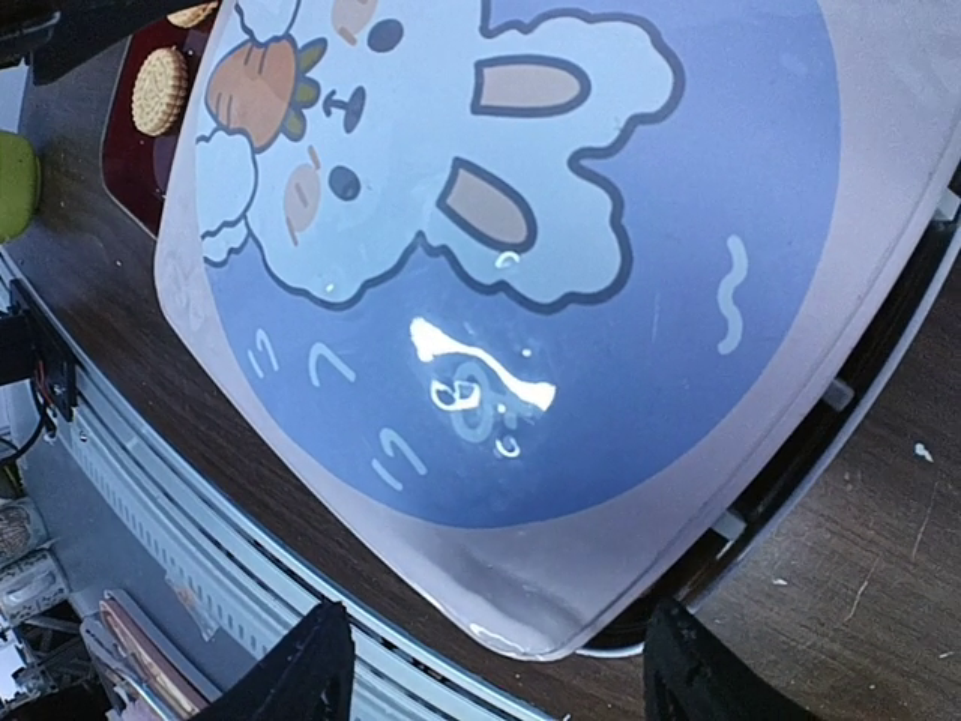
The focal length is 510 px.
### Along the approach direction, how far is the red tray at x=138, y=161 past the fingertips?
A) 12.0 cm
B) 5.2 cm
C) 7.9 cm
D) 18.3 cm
D

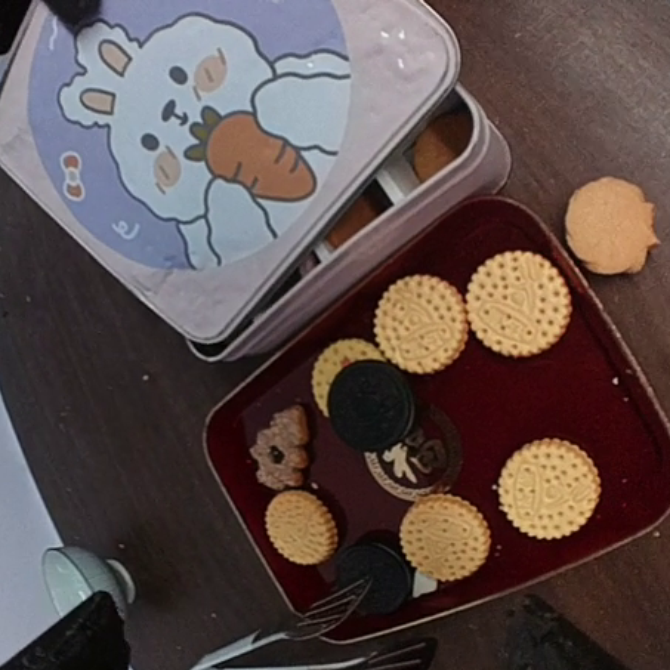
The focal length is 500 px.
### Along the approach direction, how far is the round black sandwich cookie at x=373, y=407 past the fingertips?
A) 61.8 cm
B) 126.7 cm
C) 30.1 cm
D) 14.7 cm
D

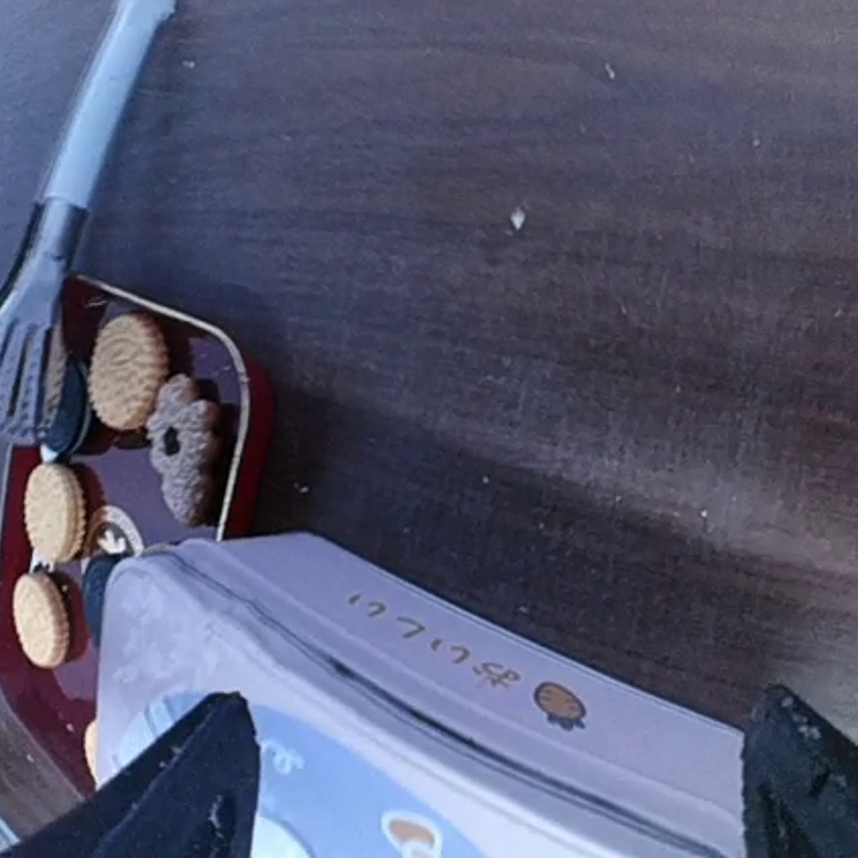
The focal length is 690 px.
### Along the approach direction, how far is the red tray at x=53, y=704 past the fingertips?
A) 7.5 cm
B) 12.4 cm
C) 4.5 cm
B

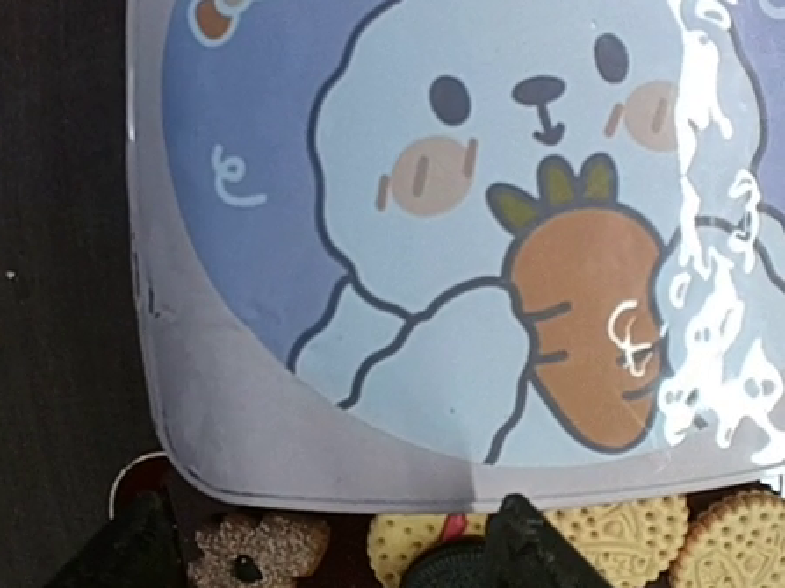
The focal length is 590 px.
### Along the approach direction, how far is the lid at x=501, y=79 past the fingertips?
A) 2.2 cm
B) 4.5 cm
B

